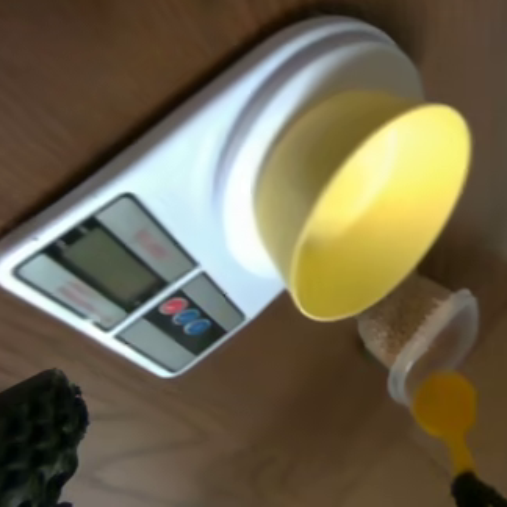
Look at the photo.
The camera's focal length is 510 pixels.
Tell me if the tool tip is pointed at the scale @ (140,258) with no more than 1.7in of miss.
No.
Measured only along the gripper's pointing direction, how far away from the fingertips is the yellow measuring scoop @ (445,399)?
30.5cm.
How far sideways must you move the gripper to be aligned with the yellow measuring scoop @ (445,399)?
Right by 11.5cm.
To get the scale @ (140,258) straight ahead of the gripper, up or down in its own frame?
Down.
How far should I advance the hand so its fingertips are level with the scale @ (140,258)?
13.2cm.
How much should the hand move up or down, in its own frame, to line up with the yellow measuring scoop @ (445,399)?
Down by 30.3cm.
